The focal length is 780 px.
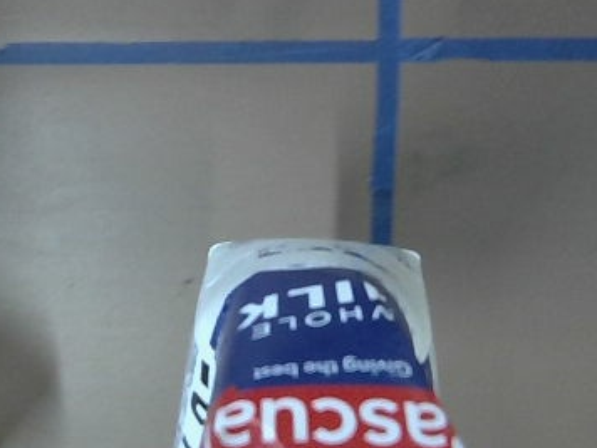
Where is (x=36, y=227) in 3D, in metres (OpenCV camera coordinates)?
(-0.130, 0.002, 0.379)

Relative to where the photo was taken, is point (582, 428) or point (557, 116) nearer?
point (557, 116)

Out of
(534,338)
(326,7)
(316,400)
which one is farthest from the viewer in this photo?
(534,338)

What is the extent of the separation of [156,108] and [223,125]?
0.032 meters

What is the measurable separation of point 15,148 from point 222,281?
198 mm

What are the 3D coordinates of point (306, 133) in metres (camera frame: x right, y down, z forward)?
(0.003, -0.042, 0.364)

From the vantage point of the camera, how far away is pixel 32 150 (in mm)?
371

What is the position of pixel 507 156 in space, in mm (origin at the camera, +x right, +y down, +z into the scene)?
(94, -30, 363)

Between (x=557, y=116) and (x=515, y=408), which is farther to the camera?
(x=515, y=408)

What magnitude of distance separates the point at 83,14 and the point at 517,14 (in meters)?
0.194

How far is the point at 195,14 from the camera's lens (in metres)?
0.356

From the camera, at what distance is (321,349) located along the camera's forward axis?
165 mm

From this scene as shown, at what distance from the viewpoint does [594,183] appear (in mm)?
363

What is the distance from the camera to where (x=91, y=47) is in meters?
0.360

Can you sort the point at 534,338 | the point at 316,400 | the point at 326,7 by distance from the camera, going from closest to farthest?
the point at 316,400 → the point at 326,7 → the point at 534,338

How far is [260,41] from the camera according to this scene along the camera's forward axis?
0.357m

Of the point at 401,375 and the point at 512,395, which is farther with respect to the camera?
the point at 512,395

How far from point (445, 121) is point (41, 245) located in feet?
0.667

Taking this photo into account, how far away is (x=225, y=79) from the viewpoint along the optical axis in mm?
361

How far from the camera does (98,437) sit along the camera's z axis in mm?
402

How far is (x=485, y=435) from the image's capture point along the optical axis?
391mm

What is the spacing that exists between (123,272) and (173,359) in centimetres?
5.1

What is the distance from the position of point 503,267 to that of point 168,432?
0.188 meters
